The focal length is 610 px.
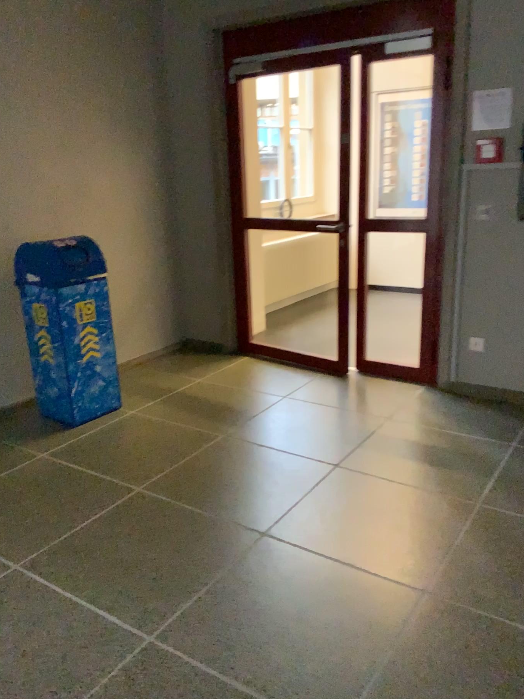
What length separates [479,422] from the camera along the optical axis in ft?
11.6

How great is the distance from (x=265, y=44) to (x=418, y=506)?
10.5 ft

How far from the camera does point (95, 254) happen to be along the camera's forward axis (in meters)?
3.66

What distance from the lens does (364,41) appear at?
376cm

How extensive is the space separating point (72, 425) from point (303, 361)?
1766 mm

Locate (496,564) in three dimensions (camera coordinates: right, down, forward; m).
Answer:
(0.88, 0.81, 2.31)

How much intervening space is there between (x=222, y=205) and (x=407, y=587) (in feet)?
10.7

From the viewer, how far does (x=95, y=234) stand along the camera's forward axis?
4296mm

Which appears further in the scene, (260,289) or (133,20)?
(260,289)

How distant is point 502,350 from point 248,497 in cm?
193

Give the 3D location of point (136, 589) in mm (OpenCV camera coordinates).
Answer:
(-460, 877, 2233)

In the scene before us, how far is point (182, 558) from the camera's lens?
2409 mm

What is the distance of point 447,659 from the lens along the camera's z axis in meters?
1.88

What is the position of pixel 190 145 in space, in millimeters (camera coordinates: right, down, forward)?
(-552, -1581, 4701)

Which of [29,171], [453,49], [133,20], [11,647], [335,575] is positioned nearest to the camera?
[11,647]

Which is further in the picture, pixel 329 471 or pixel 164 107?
pixel 164 107

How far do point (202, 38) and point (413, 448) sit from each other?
3.28m

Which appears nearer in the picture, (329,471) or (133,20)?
(329,471)

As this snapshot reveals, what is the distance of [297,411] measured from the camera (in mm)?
3781

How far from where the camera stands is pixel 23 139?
12.2ft

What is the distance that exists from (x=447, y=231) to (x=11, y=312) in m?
2.77

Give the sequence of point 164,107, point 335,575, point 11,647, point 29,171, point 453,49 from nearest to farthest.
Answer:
1. point 11,647
2. point 335,575
3. point 453,49
4. point 29,171
5. point 164,107

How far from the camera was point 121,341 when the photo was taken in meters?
4.61
